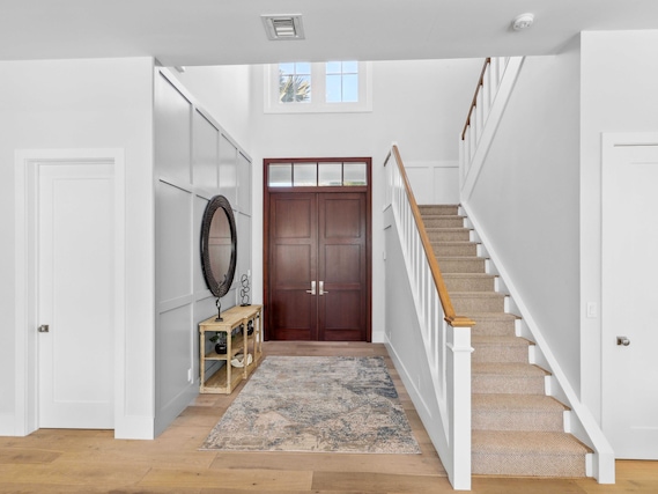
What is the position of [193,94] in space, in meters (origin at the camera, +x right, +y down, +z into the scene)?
(-1.29, -1.45, 3.89)

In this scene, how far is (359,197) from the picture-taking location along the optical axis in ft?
20.9

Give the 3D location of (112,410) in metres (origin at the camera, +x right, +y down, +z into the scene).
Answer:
(-1.67, 1.26, 3.14)

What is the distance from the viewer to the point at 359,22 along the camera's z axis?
2515 millimetres

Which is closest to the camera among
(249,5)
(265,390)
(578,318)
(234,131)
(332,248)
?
(249,5)

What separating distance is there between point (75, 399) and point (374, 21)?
3441 millimetres

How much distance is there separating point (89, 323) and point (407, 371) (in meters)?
2.83

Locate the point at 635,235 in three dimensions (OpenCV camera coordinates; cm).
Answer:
(201, -8, 276)

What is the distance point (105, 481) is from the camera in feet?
7.99

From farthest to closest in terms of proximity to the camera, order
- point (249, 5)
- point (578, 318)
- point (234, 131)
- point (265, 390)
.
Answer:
point (234, 131) → point (265, 390) → point (578, 318) → point (249, 5)

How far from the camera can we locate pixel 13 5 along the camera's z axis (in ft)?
7.55

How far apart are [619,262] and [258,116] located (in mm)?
5232

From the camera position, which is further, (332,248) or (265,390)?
(332,248)

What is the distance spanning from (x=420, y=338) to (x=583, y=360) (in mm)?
1108

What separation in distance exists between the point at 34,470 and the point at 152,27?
288cm

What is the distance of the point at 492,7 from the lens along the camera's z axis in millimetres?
2363

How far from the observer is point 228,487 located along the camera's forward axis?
240 centimetres

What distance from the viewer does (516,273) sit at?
370 centimetres

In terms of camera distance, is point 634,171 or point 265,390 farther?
point 265,390

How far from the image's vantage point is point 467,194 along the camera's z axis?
510 cm

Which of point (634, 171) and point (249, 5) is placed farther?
point (634, 171)

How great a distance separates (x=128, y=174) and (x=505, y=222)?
326 cm

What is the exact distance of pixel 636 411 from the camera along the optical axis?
2752mm
